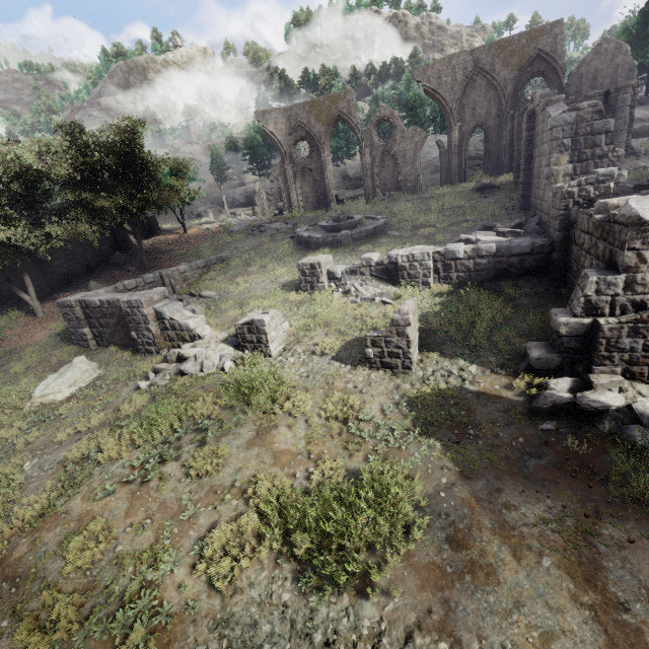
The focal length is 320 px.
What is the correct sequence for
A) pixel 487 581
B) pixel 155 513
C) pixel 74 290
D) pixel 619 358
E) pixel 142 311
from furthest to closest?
1. pixel 74 290
2. pixel 142 311
3. pixel 619 358
4. pixel 155 513
5. pixel 487 581

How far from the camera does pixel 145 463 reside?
7109 mm

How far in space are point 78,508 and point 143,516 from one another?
1.28 m

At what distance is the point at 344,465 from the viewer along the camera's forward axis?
7180 mm

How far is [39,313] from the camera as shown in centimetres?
2020

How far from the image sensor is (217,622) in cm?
495

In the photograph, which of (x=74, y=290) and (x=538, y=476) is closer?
(x=538, y=476)

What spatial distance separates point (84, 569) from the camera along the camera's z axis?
5.41 m

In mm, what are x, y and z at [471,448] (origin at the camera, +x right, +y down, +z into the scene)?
(3142, 2663, 6957)

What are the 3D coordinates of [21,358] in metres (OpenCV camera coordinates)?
(-14.74, 1.65, 15.80)

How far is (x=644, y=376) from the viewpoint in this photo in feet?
23.2

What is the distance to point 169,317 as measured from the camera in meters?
12.7

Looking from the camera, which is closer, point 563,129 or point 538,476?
point 538,476

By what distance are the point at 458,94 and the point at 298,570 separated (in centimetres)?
3391

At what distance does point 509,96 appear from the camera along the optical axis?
85.0 feet

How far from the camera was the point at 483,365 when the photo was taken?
29.4 feet

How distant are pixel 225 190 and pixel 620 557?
68.2 metres

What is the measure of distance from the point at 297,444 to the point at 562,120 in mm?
15854

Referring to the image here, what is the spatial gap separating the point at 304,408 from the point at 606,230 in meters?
8.31

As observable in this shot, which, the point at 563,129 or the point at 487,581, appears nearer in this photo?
the point at 487,581

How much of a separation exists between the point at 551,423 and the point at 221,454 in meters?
7.26

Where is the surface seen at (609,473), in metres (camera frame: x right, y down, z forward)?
(5.24, 2.73, 5.96)

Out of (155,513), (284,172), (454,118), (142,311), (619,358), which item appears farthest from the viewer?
(284,172)
